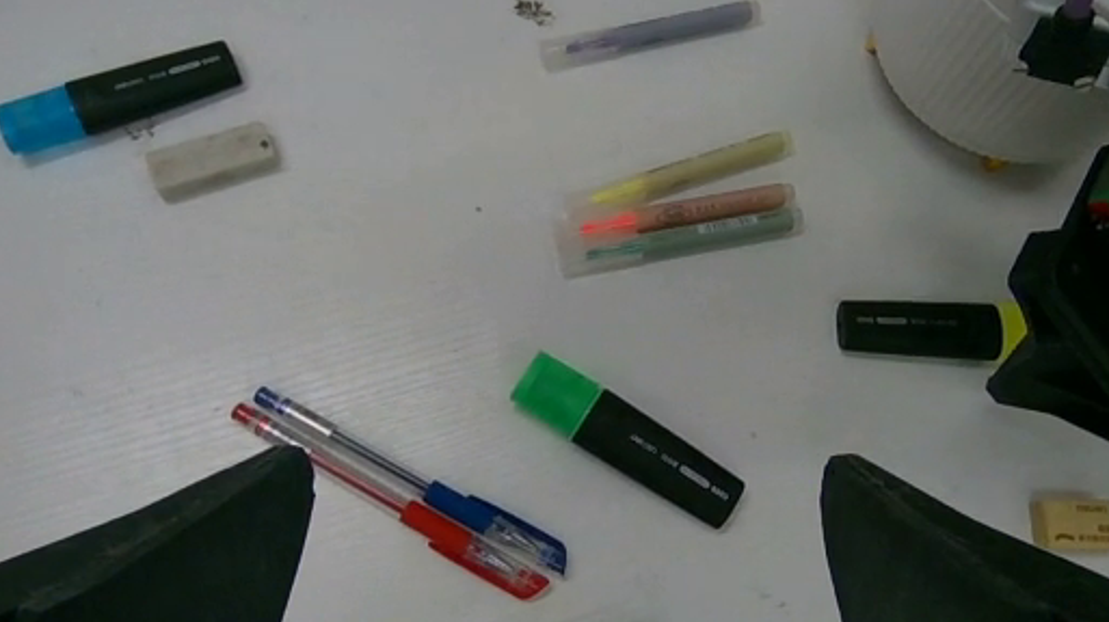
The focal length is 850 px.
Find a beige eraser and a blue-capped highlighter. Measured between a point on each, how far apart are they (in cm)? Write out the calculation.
Beige eraser: at (212, 163), depth ≈ 37.8 cm
Blue-capped highlighter: at (122, 96), depth ≈ 38.1 cm
Offset in the image plane ≈ 5.4 cm
Depth offset = 38.1 - 37.8 = 0.3 cm
Total distance = √(offset in the image plane² + depth offset²) = √(5.4² + 0.3²) = 5.4 cm
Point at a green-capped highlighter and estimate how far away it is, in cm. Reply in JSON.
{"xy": [628, 443], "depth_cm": 35.3}
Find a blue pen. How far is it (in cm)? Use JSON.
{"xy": [476, 515], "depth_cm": 34.4}
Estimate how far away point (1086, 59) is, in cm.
25.0
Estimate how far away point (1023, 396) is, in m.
0.34
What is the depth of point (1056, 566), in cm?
9.3
